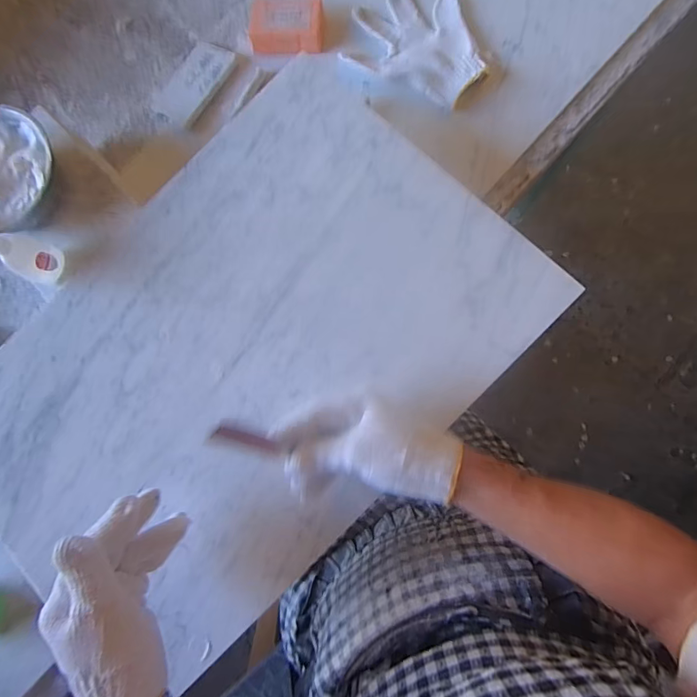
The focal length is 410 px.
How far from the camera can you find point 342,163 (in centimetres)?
43.3

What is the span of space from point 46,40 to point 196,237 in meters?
0.47

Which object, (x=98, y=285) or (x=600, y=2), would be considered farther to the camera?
(x=600, y=2)

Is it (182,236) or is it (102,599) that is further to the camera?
(182,236)

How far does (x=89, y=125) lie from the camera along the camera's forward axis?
0.58 m

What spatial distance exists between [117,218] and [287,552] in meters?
0.41

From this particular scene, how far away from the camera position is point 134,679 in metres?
0.29

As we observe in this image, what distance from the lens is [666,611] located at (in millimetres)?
288

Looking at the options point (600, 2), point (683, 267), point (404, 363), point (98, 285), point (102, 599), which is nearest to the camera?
point (102, 599)

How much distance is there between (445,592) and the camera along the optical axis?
37.7 cm

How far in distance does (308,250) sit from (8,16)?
0.65 m

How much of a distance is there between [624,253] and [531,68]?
1.01 meters

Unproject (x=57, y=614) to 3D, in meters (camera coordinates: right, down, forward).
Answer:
(-0.204, 0.186, 0.284)

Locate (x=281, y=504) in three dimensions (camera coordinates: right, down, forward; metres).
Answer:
(-0.066, 0.151, 0.394)

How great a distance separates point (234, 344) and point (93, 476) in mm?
203

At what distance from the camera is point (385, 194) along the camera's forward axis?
42.4 centimetres

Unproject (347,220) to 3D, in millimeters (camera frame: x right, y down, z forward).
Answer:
(-2, -134, 424)

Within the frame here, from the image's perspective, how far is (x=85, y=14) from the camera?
1.956 feet

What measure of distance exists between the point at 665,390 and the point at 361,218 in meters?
1.27

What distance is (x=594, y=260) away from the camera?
1.30 meters

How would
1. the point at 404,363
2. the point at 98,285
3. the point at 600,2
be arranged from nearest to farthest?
the point at 404,363 < the point at 98,285 < the point at 600,2

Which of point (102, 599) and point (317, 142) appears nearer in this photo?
point (102, 599)

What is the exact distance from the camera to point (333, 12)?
53.5cm
